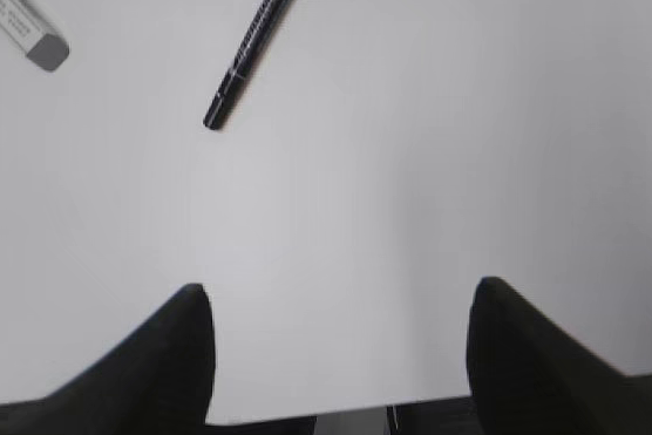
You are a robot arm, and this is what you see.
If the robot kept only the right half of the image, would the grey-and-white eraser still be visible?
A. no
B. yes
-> A
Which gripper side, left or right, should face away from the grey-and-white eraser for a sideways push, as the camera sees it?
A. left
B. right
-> B
